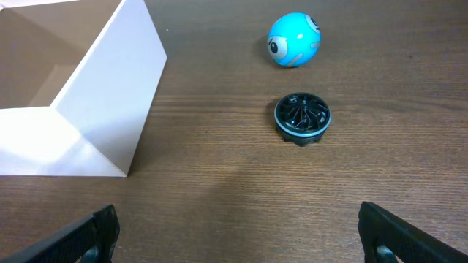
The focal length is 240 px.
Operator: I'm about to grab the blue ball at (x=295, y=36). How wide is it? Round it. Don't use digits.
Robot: Six centimetres
